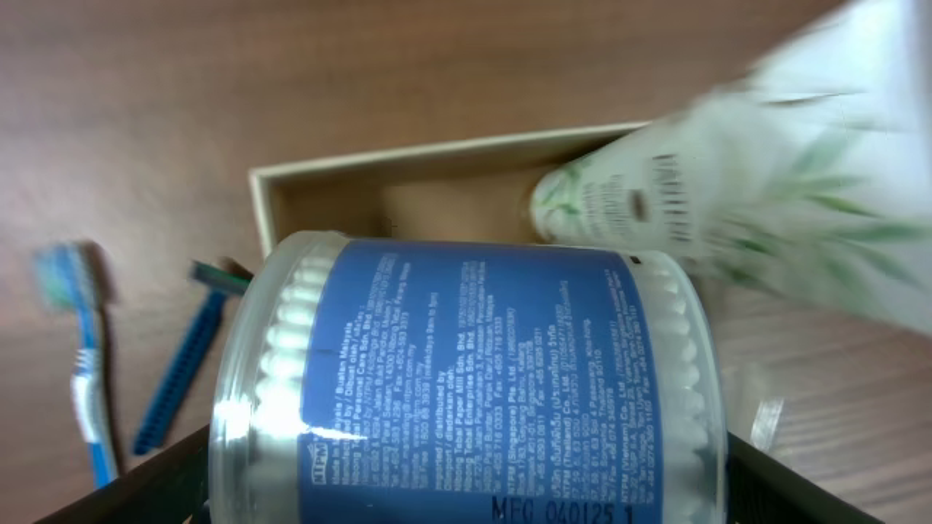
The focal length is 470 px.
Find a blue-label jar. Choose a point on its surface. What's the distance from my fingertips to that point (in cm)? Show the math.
Where the fingertips would meet: at (463, 430), depth ≈ 9.5 cm
Blue-label jar: at (471, 383), depth ≈ 6.9 cm
Forward = object depth − fingertip depth = 6.9 − 9.5 = -2.6 cm
Right of the fingertips ≈ 0.1 cm
Down from the fingertips ≈ -1.6 cm
Total distance = √(forward² + right² + down²) = √((-2.6)² + 0.1² + (-1.6)²) = 3.1 cm
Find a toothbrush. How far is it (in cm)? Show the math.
Location: (63, 264)
Opposite edges: (57, 244), (111, 438)
Size in the image = √((111 − 57)² + (438 − 244)²) = 201 px
Real size ≈ 11.0 cm
Depth = focal length × real size ÷ size in the image = 470 × 11.0 ÷ 201 = 25.7 cm
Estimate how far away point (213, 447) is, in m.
0.068
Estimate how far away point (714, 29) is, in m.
0.315
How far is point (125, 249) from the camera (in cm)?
25.8
